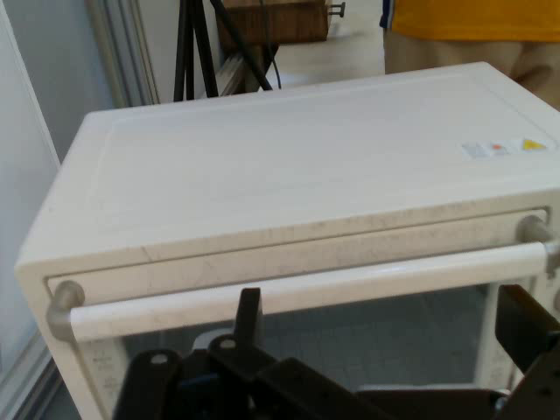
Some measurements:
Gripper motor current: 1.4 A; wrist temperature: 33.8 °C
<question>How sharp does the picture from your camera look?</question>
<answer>The picture looks somewhat soft and slightly blurry.</answer>
<question>The spot at (31,150) is how far from the camera? (in cm)</question>
<answer>Around 87.5 cm</answer>
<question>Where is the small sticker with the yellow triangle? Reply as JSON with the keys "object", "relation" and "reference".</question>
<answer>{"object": "sticker with yellow triangle", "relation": "on", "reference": "top of the white appliance"}</answer>
<question>Give me the depth of the spot at (437,93). (in cm)</question>
<answer>Around 61.1 cm</answer>
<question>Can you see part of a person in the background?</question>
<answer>Yes, part of one.</answer>
<question>How far back from the lens is the spot at (201,187)? (in cm)</question>
<answer>Around 47.4 cm</answer>
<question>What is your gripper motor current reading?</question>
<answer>My gripper motor current reads 1.4 A.</answer>
<question>What is the depth value of the white bar handle at pixel (307,294)? (in cm)</question>
<answer>Around 38.0 cm</answer>
